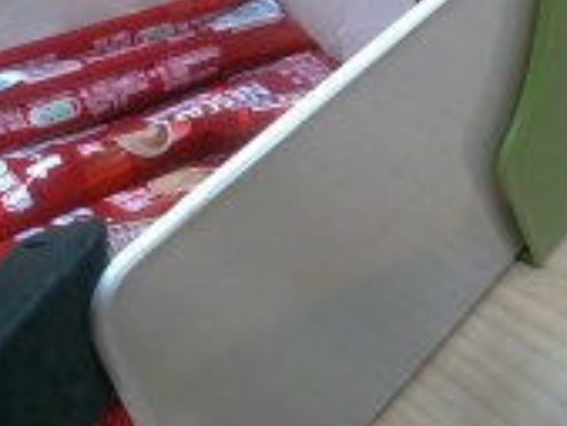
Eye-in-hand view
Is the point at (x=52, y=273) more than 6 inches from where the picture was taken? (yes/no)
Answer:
No.
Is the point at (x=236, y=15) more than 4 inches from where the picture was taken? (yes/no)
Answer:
Yes.
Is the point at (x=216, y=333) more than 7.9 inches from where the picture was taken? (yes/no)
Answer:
No.
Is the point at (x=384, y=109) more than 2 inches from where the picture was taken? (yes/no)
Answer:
Yes.
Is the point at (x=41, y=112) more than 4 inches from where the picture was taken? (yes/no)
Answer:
Yes.
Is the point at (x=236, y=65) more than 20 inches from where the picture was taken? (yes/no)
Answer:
No.
